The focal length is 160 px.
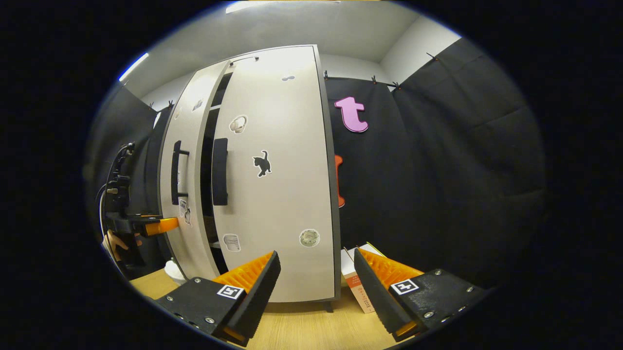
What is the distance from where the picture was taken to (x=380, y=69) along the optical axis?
1542mm

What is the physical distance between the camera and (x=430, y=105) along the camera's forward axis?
688mm

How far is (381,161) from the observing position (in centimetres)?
86.9

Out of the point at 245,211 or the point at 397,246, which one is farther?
the point at 397,246

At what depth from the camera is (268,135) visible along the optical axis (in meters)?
0.32

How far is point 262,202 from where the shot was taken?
300 millimetres

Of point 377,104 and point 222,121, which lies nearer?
point 222,121

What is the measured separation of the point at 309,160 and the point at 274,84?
26.5cm

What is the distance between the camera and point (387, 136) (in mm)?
894

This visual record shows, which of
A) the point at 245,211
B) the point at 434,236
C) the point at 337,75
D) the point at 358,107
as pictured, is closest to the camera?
the point at 245,211

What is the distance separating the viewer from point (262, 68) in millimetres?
356

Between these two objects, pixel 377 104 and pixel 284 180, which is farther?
pixel 377 104

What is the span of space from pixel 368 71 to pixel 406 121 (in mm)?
1228

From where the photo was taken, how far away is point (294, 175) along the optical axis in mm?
310

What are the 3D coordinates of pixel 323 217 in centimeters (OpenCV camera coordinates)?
(2.4, 8.9, 30.9)

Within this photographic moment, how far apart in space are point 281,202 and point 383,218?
73.6cm

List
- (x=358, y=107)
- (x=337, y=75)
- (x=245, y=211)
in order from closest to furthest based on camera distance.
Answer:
(x=245, y=211) < (x=358, y=107) < (x=337, y=75)

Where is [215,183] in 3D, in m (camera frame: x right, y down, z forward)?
(-0.179, 0.010, 0.250)

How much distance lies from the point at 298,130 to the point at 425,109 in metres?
0.99

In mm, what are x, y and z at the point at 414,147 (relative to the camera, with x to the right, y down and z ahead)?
(692, -240, 870)

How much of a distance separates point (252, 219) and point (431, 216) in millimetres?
958

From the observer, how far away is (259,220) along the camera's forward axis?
0.972 feet

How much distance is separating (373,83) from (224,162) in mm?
1309
